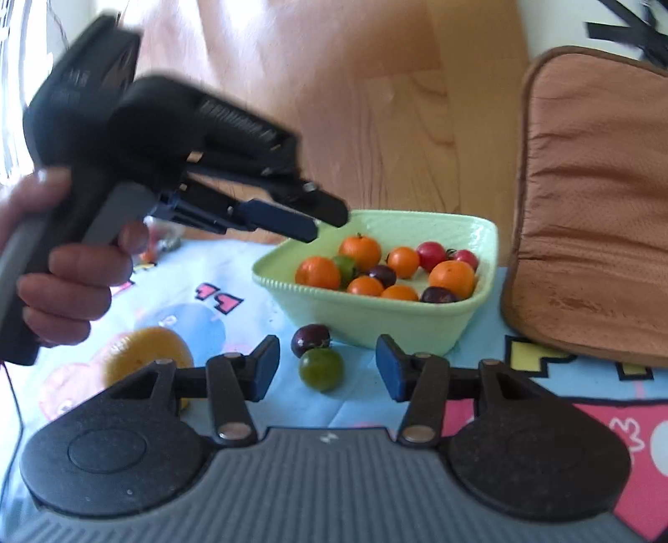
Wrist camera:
What's the camera's distance to the spot at (363, 102)? Give it in centimeters. Answer in a sentence. Answer: Along the camera's viewing axis, the spot at (363, 102) is 30.4 cm out.
Estimate how far from the lens the spot at (304, 378) is. Give it in centimeters. Answer in a sentence. Answer: The distance from the camera to the spot at (304, 378) comes out to 17.5 cm.
What is the depth value of the spot at (474, 195)? Give it in centimeters. Answer in a sentence. Answer: The distance between the lens and the spot at (474, 195) is 30.4 cm.
Estimate how far from the lens the spot at (440, 450) is. Give it in centimeters. Answer in a sentence. Answer: The range from the camera to the spot at (440, 450) is 5.1 cm.
The spot at (392, 157) closer than 20 cm to the lens? Answer: no
Need the closer of the spot at (507, 348) and the spot at (434, 150) to the camera. Answer in a sentence. Answer: Out of the spot at (507, 348) and the spot at (434, 150), closest to the camera is the spot at (507, 348).
